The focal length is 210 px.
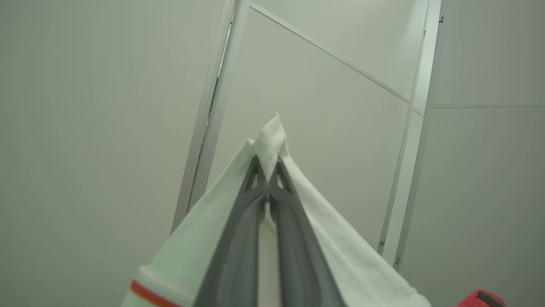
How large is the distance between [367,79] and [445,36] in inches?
16.20

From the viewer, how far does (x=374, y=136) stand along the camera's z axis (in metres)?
0.958

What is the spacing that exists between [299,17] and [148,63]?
50.5cm

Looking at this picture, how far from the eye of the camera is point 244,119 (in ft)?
2.098

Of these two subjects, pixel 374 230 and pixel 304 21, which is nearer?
pixel 304 21

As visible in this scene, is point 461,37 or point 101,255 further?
point 461,37

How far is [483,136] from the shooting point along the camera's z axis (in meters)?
0.774

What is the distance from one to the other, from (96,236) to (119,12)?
0.522 meters

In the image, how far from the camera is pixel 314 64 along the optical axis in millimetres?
758

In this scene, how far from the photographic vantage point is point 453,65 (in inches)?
34.15

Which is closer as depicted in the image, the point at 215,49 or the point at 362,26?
the point at 215,49

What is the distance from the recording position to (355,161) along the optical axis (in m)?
0.905

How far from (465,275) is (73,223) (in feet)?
4.009

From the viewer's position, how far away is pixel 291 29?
0.694 m

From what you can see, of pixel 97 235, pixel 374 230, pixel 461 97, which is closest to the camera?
pixel 97 235

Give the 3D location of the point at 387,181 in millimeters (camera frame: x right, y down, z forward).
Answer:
(576, 170, 1038)

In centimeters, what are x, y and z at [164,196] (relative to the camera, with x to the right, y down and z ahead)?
(-28.0, 12.8, 54.3)

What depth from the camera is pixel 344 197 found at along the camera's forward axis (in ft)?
2.928

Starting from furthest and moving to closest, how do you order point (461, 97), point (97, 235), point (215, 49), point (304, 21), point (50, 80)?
point (461, 97) → point (304, 21) → point (215, 49) → point (97, 235) → point (50, 80)

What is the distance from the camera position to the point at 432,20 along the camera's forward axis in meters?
0.986

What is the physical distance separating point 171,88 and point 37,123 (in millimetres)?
277

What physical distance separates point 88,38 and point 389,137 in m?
1.146

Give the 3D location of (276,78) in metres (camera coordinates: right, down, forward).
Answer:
(0.017, -0.226, 0.685)
